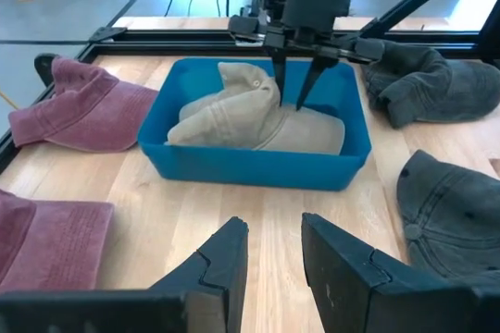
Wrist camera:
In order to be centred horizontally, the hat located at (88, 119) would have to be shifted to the right.
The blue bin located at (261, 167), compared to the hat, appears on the right side in the image.
